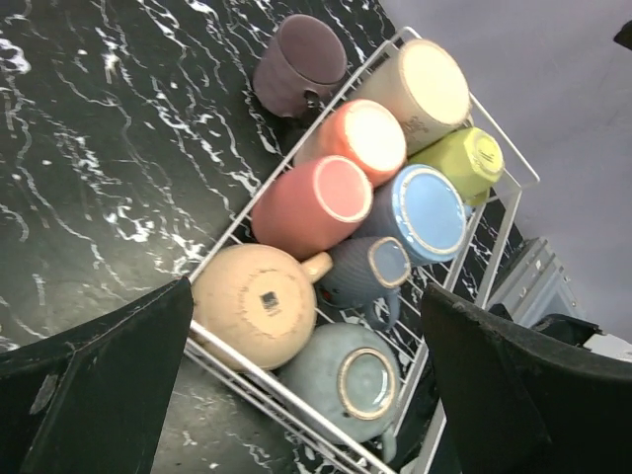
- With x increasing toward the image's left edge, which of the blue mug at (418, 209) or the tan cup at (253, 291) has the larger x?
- the tan cup
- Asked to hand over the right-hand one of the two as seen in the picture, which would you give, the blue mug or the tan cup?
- the blue mug
